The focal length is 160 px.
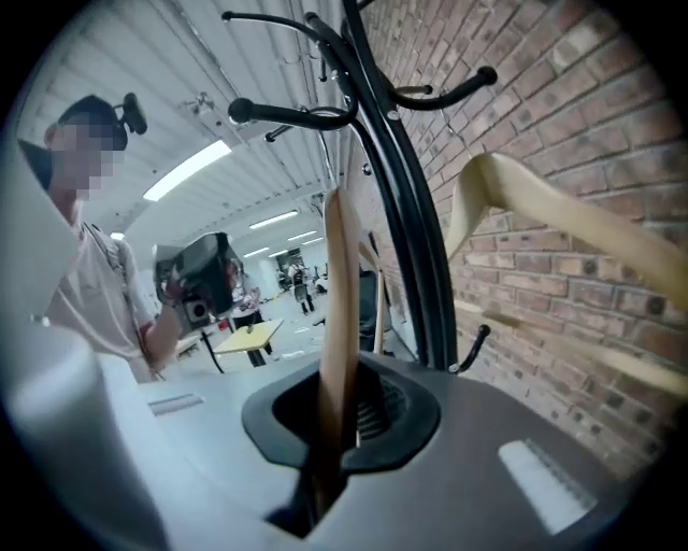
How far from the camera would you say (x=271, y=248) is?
379.4 cm

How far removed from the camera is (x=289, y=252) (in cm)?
392.1

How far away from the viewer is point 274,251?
3814 mm

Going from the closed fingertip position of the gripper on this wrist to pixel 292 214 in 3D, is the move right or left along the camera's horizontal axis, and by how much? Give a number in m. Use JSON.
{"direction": "left", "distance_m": 1.233}

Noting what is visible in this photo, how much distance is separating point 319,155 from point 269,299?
354.4 cm

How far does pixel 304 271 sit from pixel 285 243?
0.844 metres

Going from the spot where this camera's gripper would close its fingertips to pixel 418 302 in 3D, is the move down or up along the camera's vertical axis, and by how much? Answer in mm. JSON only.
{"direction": "up", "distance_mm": 24}

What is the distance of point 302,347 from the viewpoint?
286.9 cm

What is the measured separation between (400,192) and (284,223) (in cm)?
406.6

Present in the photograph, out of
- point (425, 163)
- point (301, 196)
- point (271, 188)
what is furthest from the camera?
point (301, 196)

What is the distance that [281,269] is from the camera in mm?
3954

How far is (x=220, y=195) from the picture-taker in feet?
7.237

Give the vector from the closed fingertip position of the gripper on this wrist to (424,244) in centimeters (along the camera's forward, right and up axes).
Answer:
(2.1, 7.1, 7.6)

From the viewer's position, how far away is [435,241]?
12.4 centimetres

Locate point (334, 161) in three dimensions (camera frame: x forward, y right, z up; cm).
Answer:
(192.1, -17.4, 147.5)

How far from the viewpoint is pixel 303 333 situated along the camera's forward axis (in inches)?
130.06

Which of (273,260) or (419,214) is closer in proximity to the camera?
(419,214)

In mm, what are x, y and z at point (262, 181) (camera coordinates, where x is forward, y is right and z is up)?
(2357, -1439, 1544)

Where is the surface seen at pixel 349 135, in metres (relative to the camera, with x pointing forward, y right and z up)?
(1.454, 0.021, 1.491)

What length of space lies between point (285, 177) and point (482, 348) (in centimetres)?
323.5

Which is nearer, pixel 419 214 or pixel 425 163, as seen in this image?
pixel 419 214

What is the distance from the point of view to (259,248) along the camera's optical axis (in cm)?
375.1

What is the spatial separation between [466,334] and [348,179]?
2.555 m

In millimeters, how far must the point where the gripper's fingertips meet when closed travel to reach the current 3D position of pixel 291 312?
4274

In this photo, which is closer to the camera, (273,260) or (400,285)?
(400,285)

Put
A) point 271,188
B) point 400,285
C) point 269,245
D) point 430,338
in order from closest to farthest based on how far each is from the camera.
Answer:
point 430,338, point 400,285, point 271,188, point 269,245

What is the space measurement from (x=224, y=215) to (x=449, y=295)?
4181mm
